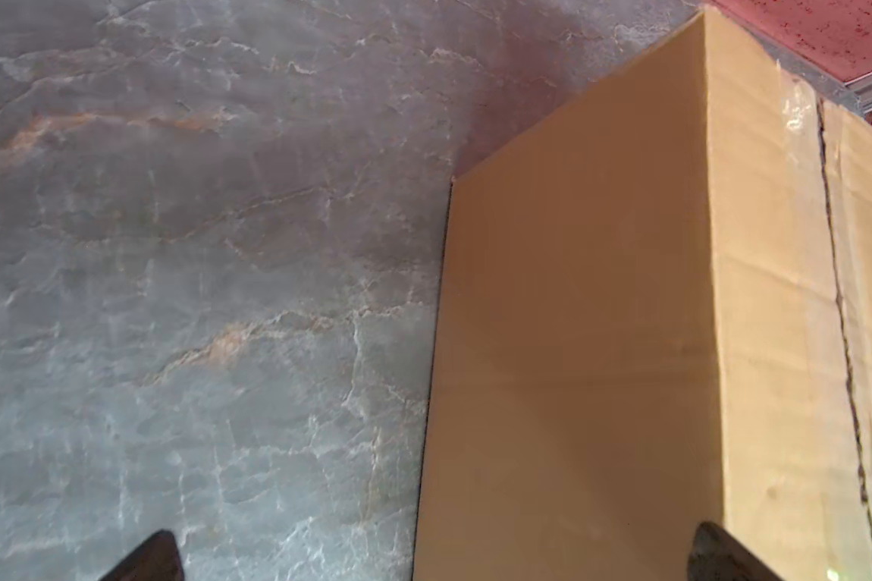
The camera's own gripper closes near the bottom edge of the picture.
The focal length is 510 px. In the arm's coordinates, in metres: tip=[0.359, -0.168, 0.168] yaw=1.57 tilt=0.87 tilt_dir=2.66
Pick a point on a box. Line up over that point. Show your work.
Box: pixel (676, 375)
Going straight down, the gripper lands at: (258, 480)
Error right in the image: about 0.084 m
Error up in the image: about 0.034 m
Image right, in the arm's axes = (cos(yaw), sin(yaw)) = (cos(1.57), sin(1.57)) = (0.001, 1.000)
Image up, in the arm's axes = (-sin(yaw), cos(yaw)) = (-1.000, 0.001)
Move = error right * image right + error up * image up = 0.084 * (0.001, 1.000) + 0.034 * (-1.000, 0.001) = (-0.034, 0.084) m
New position = tip + move = (0.359, -0.168) + (-0.034, 0.084) = (0.325, -0.084) m
Distance to move = sqrt((-0.034)^2 + 0.084^2) = 0.091 m
Lined up before the move (within 0.02 m)? 0.091 >= 0.02, so no
